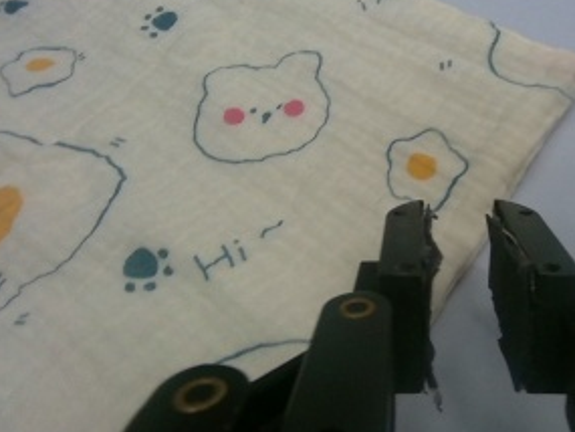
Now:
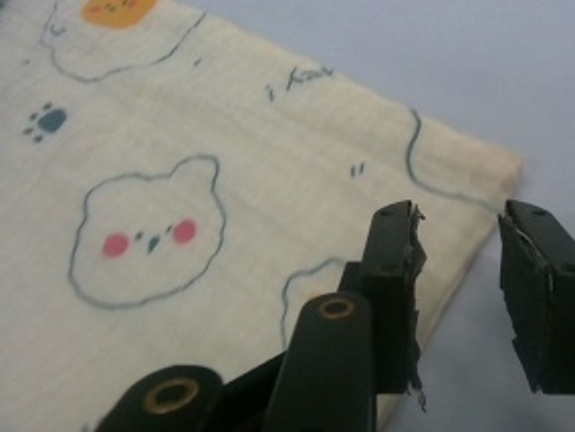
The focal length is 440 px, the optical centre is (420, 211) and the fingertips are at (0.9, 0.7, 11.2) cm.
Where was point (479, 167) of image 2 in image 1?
[553, 64]
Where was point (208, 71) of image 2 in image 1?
out of view
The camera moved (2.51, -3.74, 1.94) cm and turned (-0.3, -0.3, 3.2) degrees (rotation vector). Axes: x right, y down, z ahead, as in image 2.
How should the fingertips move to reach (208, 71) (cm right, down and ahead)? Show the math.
Match in image 1: out of view, so can't triangulate
Depth ≈ 19.0 cm
Right of the camera = (x - centre x) × depth / focal length = (208 - 420) × 19.0 / 440 = -9.2 cm
Down from the camera = (y - centre y) × depth / focal length = (71 - 211) × 19.0 / 440 = -6.0 cm
From the fingertips = (right, down, depth) - fingertips = (-9.2, -6.0, 19.0) - (0.9, 0.7, 11.2) = (-10.1, -6.7, 7.8) cm
Between the fingers? no
